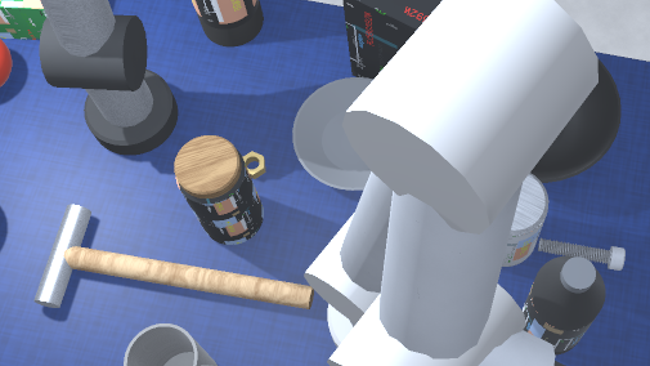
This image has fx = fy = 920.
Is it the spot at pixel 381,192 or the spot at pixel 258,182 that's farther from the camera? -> spot at pixel 258,182
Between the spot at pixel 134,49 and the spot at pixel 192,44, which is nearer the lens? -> spot at pixel 134,49
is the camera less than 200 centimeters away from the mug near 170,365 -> Yes
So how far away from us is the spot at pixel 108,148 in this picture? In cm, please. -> 109
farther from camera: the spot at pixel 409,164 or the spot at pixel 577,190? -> spot at pixel 577,190
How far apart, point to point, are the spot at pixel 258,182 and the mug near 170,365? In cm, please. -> 22
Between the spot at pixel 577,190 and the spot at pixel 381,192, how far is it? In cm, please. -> 56
